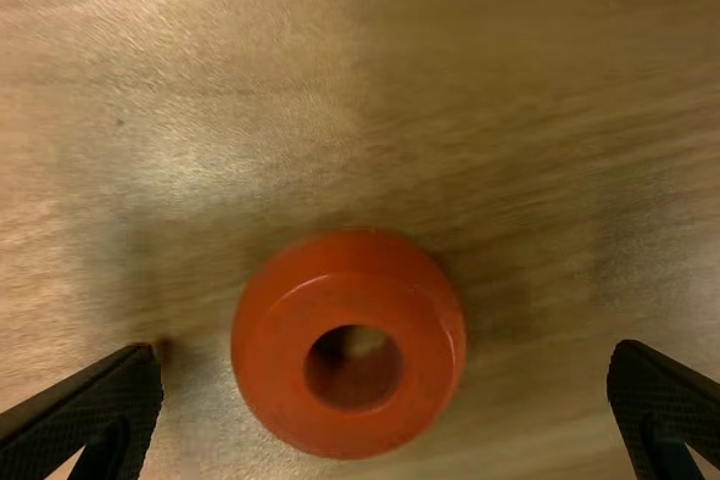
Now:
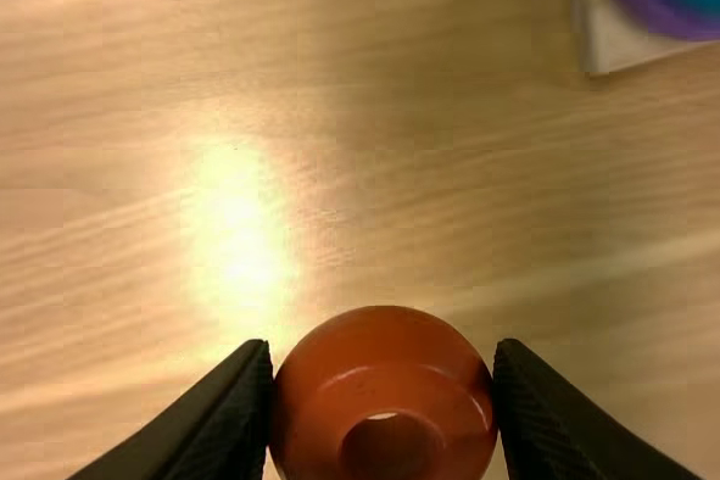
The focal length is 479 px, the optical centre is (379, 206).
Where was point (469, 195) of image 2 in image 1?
[617, 224]
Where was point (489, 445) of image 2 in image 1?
on the gripper
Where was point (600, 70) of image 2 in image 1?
out of view
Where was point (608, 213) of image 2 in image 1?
out of view
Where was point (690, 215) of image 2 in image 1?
out of view
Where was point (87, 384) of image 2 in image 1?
out of view
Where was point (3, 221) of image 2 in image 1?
out of view
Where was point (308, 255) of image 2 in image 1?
hidden
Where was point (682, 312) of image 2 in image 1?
out of view
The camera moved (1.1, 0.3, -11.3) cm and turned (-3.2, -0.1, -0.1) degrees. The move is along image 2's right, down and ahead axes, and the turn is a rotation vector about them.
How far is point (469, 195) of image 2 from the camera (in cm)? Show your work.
Match in image 1: (617, 224)
Lens distortion: small
Corrected for the turn = (617, 224) rotated by (3.2, 0.1, 0.1) degrees = (618, 198)
Parallax in x = 618 - 469 = 149 px
Pixels from centre = 618 - 379 = 239 px
Depth = (focal length * move right - pixels from centre * move ahead) / parallax = (479 * 1.1 - 239 * (-11.3)) / 149 = (526.9 - (-2700.7)) / 149 = 3227.6 / 149 = 21.7 cm
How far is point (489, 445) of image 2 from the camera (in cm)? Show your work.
Match in image 1: it moves with the camera, so can't triangulate
Estimated depth: about 8.7 cm
